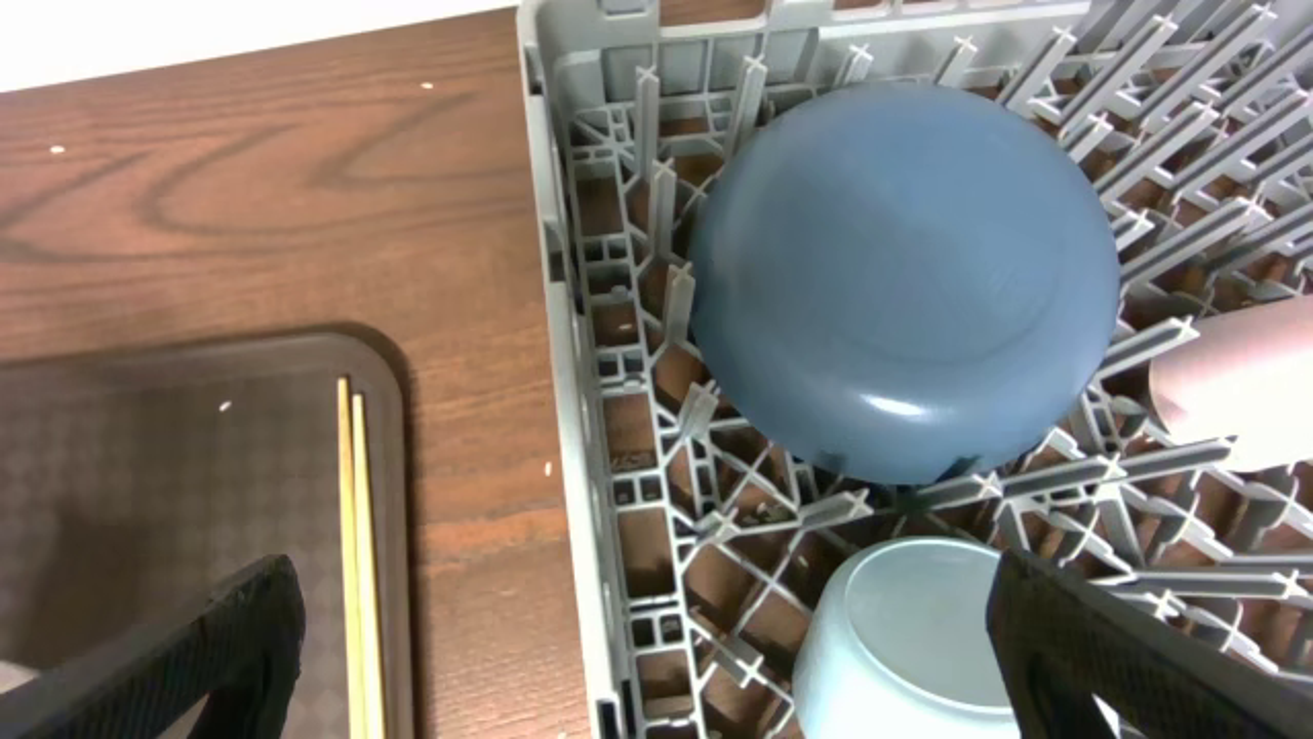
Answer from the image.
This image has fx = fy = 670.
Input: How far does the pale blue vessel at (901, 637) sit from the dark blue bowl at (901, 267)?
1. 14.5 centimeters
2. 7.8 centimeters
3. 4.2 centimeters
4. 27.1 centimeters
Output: 1. 14.5 centimeters
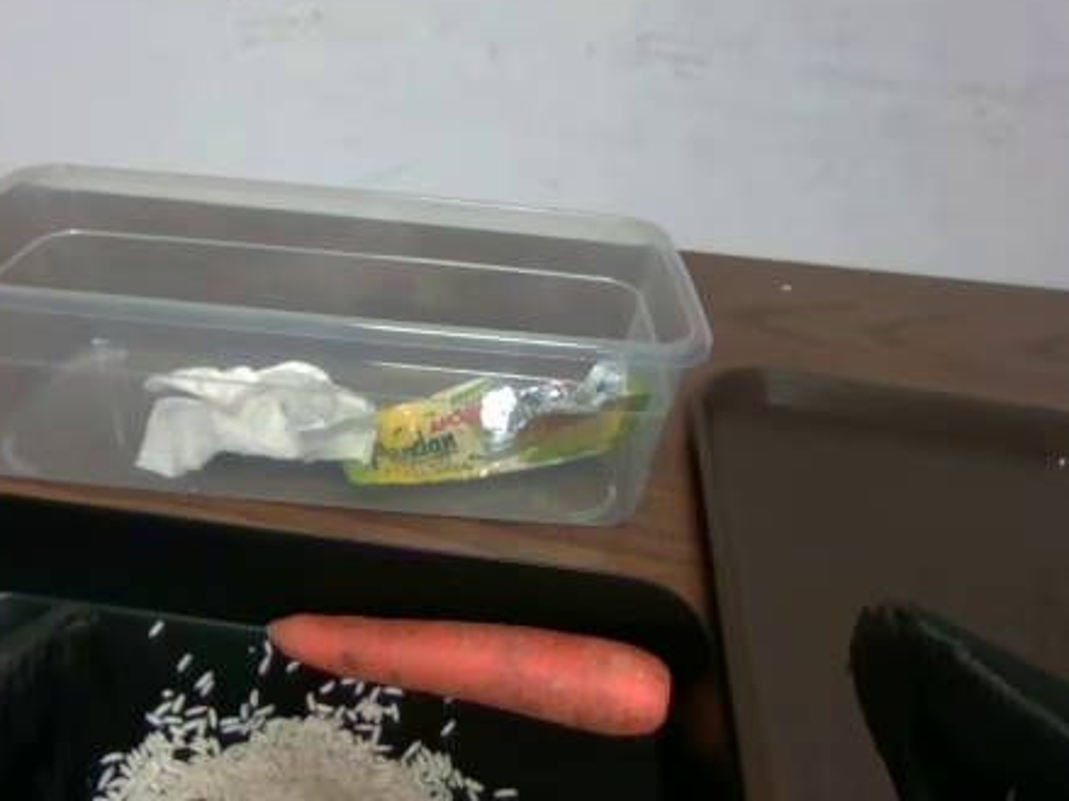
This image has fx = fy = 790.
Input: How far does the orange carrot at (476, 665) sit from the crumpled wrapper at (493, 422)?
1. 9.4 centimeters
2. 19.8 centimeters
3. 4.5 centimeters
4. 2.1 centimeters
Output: 1. 9.4 centimeters
